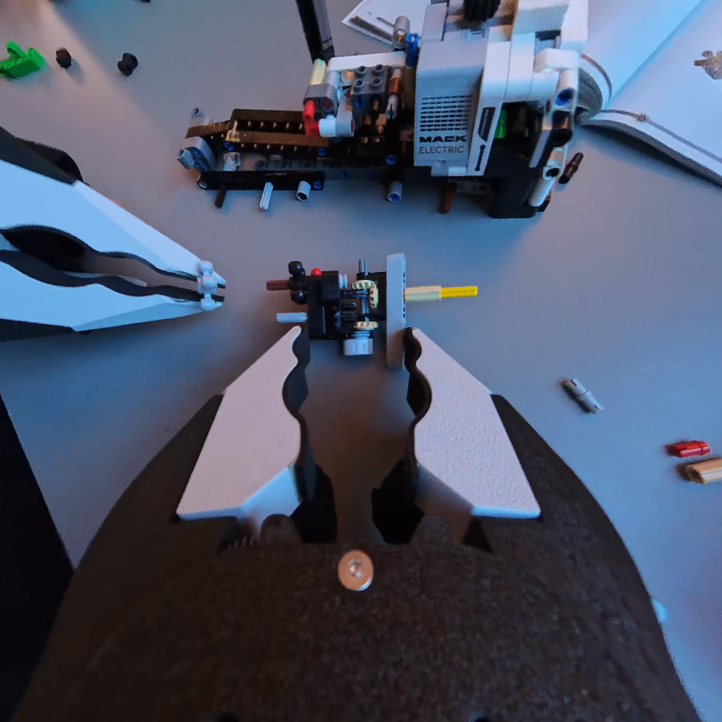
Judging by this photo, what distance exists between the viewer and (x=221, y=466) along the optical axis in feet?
0.232

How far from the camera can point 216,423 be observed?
0.270 ft

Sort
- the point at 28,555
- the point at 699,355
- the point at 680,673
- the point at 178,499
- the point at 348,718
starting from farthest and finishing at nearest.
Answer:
1. the point at 28,555
2. the point at 699,355
3. the point at 680,673
4. the point at 178,499
5. the point at 348,718

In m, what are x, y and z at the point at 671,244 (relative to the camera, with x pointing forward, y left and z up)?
(0.143, -0.147, 0.055)

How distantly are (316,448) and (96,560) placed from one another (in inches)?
3.91

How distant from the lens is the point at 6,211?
0.117 meters

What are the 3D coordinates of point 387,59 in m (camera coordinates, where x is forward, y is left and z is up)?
(0.139, -0.012, 0.139)

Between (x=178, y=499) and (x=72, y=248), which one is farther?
(x=72, y=248)

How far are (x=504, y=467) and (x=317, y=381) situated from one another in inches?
4.14

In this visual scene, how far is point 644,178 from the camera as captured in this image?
0.503ft

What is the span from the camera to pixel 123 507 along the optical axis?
63 mm

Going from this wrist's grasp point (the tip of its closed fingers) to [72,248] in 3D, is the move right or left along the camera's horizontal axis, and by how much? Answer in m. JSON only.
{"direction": "left", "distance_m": 0.164}

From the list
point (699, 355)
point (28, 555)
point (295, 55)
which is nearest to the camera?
point (699, 355)

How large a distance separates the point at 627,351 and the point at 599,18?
6.72 inches

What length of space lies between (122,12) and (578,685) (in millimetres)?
491

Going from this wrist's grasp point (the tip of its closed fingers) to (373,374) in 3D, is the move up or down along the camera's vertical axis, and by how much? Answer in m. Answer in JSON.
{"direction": "down", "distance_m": 0.022}

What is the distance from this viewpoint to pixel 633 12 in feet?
0.498

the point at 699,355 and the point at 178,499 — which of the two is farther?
the point at 699,355

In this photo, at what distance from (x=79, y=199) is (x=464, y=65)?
15.8cm

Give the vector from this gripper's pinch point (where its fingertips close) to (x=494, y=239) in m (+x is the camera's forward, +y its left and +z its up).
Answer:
(0.008, -0.071, 0.049)

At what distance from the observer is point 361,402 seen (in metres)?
0.152

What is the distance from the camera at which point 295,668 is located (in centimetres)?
4.0

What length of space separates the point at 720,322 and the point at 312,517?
0.201 metres

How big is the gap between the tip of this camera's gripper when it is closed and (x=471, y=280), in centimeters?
6.4

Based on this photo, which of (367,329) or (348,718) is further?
(367,329)

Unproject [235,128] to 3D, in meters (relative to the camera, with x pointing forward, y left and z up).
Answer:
(0.178, 0.074, 0.137)

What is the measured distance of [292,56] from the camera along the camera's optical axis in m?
0.221
